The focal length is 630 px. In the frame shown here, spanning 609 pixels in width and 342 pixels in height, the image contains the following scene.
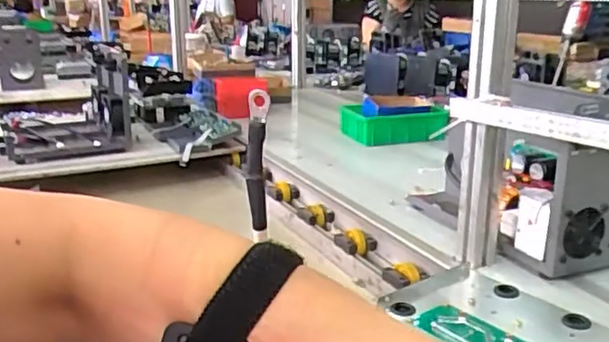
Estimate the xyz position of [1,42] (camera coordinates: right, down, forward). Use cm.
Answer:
(-111.8, -47.4, 231.9)

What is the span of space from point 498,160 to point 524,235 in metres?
0.11

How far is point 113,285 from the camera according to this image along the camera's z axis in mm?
255

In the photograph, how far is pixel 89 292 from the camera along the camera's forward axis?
256mm

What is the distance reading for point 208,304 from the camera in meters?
0.25

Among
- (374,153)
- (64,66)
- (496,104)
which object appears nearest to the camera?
(496,104)

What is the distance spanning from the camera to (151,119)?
5.724 ft

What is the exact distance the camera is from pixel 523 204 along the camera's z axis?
88.6 cm

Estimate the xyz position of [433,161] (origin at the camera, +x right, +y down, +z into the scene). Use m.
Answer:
(0.292, -0.023, 1.418)

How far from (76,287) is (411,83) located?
80.32 inches

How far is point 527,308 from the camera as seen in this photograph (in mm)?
669

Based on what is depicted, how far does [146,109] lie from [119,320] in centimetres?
152.5

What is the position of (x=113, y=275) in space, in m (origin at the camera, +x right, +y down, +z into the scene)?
(-0.077, 0.042, 0.255)

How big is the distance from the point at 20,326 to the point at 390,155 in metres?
1.31

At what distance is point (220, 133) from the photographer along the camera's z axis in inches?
61.47

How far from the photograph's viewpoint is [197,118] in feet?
5.58

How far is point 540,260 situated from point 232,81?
119.2 cm

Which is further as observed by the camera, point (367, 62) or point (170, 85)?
point (367, 62)

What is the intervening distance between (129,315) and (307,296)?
0.07 m

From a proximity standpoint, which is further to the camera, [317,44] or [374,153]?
[317,44]

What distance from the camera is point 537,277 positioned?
84.9 centimetres

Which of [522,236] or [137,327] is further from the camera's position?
[522,236]

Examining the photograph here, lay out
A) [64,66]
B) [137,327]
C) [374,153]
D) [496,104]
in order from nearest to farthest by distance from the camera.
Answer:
[137,327]
[496,104]
[374,153]
[64,66]
